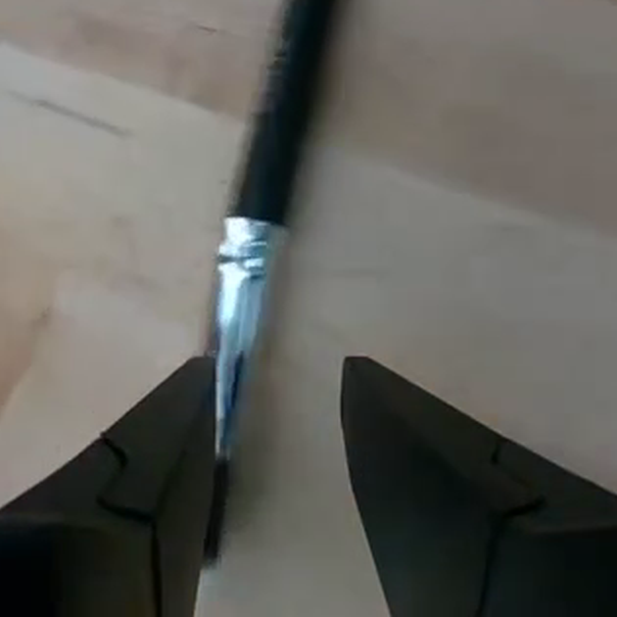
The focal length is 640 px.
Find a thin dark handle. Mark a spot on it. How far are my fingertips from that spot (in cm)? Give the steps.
Where the fingertips would meet: pixel (283, 381), depth: about 11.0 cm
Thin dark handle: pixel (283, 118), depth: about 13.0 cm
Forward = object depth - fingertip depth = 13.0 - 11.0 = 2.0 cm
Right of the fingertips: about 0.2 cm
Down from the fingertips: about -5.0 cm
Distance = sqrt(forward^2 + right^2 + down^2) = sqrt(2.0^2 + 0.2^2 + (-5.0)^2) = 5.4 cm
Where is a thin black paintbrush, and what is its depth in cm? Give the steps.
Position in the image: (255, 224)
Edges: (224, 230), (280, 242)
Size in pixels = sqrt((280 - 224)^2 + (242 - 230)^2) = 57 px
True size: about 1.2 cm
Distance from the camera = focal length * true size / size in pixels = 640 * 1.2 / 57 = 13.5 cm
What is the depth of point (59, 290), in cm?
14.7
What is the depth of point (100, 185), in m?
0.15
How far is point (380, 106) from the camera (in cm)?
13.0
